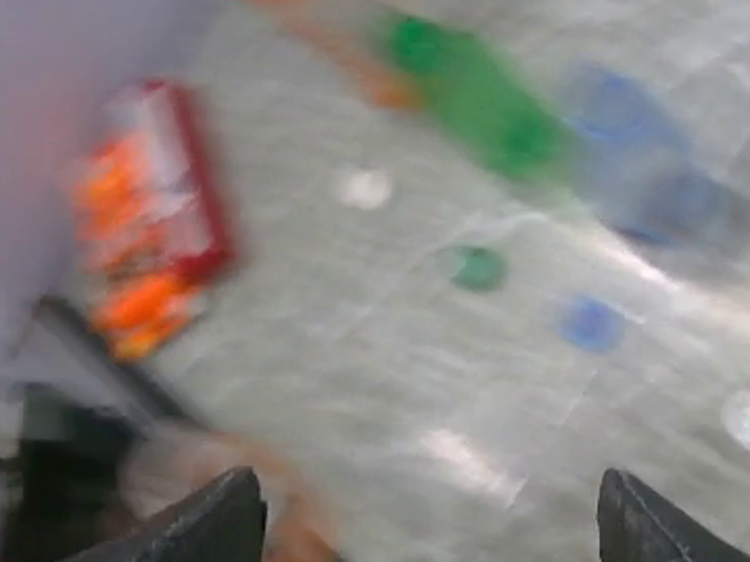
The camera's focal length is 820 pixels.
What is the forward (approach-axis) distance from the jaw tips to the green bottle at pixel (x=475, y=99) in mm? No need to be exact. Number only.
358
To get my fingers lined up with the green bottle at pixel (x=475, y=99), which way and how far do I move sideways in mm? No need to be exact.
14 right
